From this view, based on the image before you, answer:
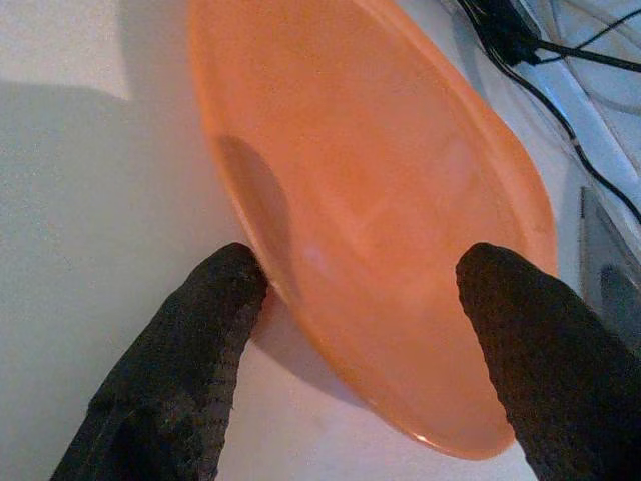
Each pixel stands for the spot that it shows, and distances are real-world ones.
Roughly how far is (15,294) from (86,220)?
21 millimetres

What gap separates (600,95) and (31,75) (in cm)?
53.7

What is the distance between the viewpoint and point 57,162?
3.75 inches

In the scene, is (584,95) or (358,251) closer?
(358,251)

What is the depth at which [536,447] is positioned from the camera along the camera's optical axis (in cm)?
6.8

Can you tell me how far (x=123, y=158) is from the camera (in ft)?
0.346

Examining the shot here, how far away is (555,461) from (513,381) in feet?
0.048

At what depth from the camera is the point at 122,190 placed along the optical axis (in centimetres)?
10.2

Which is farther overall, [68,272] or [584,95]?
[584,95]

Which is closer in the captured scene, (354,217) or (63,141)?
(63,141)

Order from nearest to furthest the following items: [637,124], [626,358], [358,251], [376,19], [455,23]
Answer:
[626,358] → [358,251] → [376,19] → [455,23] → [637,124]

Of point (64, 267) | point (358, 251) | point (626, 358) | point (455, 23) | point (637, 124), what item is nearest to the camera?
point (626, 358)

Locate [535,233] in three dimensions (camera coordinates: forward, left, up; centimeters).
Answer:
(22.4, -11.9, 0.8)

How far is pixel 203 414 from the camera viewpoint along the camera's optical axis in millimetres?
64

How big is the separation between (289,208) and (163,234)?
0.129ft

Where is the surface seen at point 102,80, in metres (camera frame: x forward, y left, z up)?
(0.110, 0.060, 0.046)

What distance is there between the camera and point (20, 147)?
0.092 meters

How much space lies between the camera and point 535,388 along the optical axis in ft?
0.226

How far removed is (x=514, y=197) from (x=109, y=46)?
204mm

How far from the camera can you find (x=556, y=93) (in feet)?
1.495

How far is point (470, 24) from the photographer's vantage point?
39.7cm

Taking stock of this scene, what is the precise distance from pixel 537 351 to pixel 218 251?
7.0 centimetres

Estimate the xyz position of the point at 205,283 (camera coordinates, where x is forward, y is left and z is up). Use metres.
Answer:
(0.079, 0.023, -0.007)
